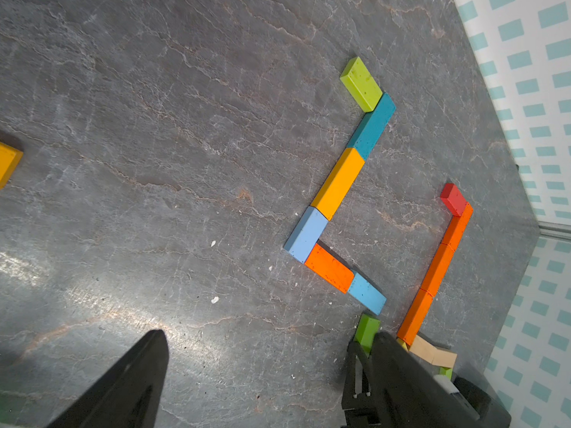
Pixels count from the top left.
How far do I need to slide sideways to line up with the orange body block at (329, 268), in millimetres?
83 millimetres to the right

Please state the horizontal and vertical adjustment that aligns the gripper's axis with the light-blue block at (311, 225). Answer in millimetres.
55 millimetres to the right and 80 millimetres down

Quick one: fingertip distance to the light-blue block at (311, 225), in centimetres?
22.7 centimetres

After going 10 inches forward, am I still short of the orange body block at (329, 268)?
no

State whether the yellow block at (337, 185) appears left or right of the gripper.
right

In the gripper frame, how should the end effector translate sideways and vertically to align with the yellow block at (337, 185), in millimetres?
89 millimetres to the right and 44 millimetres down

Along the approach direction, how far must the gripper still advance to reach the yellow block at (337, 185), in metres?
0.237 metres

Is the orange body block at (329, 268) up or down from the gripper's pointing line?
down

